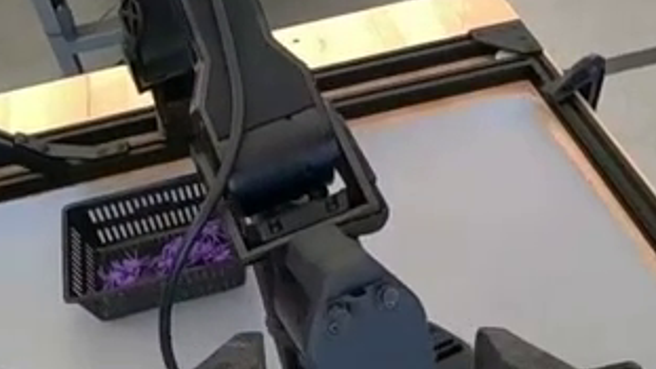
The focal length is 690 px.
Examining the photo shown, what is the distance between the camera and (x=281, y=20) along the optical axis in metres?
2.487

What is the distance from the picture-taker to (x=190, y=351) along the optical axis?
0.541 meters

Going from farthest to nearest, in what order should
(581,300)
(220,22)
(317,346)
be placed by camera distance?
(581,300) → (220,22) → (317,346)

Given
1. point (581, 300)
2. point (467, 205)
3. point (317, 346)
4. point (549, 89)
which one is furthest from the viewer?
point (549, 89)

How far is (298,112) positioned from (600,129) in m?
0.434

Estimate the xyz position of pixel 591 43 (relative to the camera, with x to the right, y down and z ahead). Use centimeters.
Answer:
(82.5, -43.7, 225.3)

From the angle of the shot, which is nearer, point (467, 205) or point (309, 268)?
point (309, 268)

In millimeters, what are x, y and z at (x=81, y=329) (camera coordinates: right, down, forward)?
(-208, 122, 561)

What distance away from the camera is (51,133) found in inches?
28.46

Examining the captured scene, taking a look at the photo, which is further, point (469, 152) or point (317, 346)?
point (469, 152)

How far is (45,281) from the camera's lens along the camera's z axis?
600mm

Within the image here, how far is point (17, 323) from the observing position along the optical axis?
56.9 cm

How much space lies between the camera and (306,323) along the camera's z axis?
0.974ft

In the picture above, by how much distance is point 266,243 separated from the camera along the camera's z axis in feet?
1.120

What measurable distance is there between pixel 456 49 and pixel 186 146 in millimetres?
318

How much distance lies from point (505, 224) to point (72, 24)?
1.603 m

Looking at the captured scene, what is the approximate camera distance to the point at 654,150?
190.1cm

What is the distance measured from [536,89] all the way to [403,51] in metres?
0.150

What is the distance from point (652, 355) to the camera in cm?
50.9

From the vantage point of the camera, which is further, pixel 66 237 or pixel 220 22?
pixel 66 237

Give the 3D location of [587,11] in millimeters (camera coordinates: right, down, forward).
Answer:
(855, -565, 2382)

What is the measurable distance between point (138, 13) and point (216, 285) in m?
0.227

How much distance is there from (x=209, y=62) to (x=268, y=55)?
0.095ft
